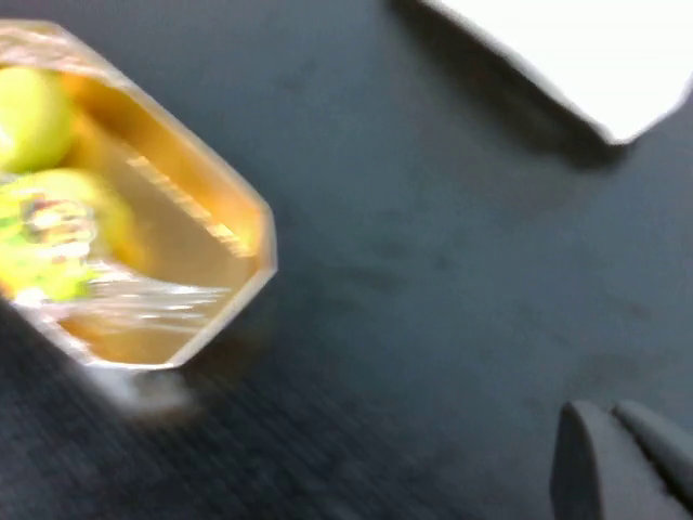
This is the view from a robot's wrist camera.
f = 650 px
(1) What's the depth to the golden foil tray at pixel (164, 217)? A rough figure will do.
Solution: Close to 325 mm.
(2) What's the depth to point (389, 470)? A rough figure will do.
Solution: Close to 288 mm.
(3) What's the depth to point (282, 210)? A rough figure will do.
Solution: Close to 341 mm.
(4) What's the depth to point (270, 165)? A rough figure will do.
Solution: Close to 352 mm.
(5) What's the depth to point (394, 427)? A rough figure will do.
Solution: Close to 297 mm.
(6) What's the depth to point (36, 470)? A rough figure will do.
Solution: Close to 269 mm.
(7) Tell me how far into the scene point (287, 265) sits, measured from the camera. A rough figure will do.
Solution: The camera is 327 mm from point (287, 265).
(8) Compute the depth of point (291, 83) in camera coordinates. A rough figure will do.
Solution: Roughly 379 mm from the viewpoint.
